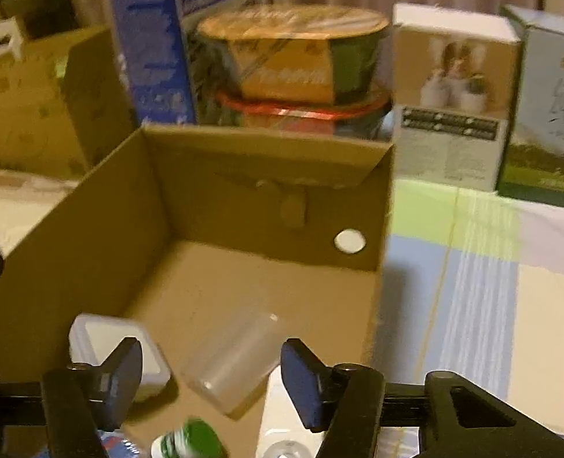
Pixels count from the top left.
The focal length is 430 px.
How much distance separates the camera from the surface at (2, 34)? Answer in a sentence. The depth of the surface at (2, 34) is 115.2 cm.
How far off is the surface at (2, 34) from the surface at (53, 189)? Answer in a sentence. The distance separating the surface at (53, 189) and the surface at (2, 34) is roughly 67.1 cm.
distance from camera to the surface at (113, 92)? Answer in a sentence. From the lens, the surface at (113, 92) is about 116.7 cm away.
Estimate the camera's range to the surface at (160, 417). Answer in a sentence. Measured from the camera, the surface at (160, 417) is 27.8 cm away.
